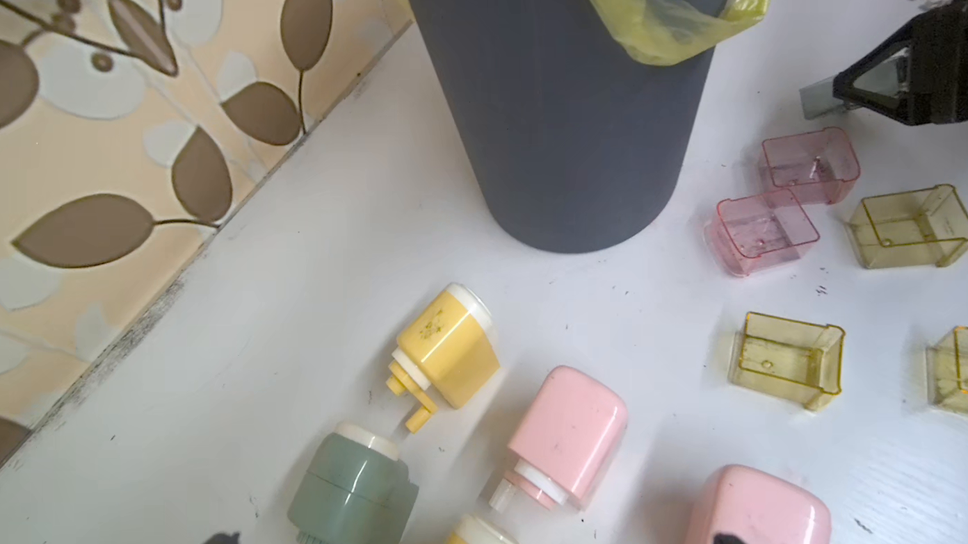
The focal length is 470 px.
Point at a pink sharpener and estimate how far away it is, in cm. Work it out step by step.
Position in the image: (571, 428)
Endpoints: (534, 499), (598, 382)
Apparent size = √((598 − 534)² + (499 − 382)²) = 133 px
Actual size ≈ 7.5 cm
Depth = focal length × actual size / apparent size = 470 × 7.5 / 133 = 26.5 cm
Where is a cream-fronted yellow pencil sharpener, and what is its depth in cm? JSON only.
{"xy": [446, 358], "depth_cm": 32.0}
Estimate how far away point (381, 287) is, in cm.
45.2
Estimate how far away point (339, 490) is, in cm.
28.6
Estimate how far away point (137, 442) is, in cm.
43.3
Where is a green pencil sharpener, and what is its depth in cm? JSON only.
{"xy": [353, 500], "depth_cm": 28.6}
